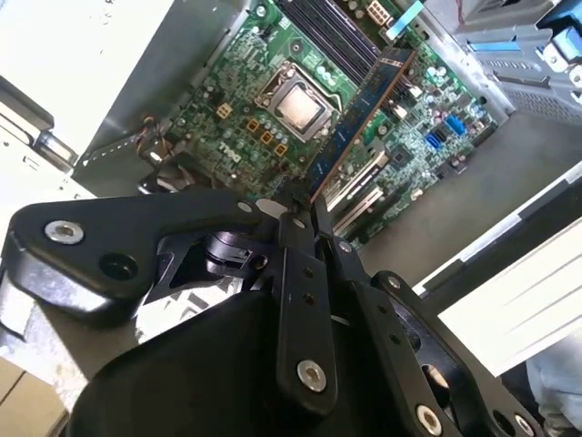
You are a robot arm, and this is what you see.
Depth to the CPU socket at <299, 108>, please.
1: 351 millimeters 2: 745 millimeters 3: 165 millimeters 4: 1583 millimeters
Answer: 1
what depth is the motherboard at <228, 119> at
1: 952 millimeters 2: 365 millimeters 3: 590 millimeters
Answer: 2
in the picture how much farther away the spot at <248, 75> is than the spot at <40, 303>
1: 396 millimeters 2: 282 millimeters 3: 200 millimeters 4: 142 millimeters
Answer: 2
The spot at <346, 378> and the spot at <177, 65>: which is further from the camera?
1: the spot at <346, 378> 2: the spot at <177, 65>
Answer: 2
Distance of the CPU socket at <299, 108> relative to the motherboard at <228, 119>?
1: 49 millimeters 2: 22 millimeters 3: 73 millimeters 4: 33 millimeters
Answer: 3
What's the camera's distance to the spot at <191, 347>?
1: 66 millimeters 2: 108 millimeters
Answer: 1
